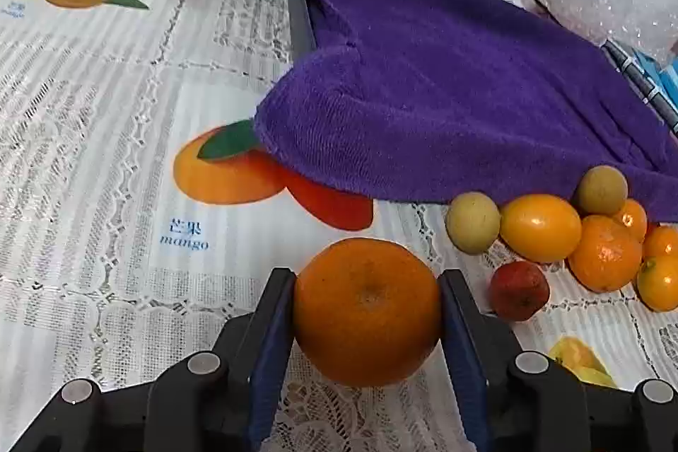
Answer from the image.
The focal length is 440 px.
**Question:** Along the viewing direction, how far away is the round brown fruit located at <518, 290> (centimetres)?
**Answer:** 15.8cm.

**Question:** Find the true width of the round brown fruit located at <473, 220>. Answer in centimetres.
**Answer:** 2.3cm.

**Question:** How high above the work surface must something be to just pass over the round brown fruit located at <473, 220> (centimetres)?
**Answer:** 2.0cm.

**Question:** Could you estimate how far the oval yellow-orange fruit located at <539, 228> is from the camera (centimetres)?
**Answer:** 18.1cm.

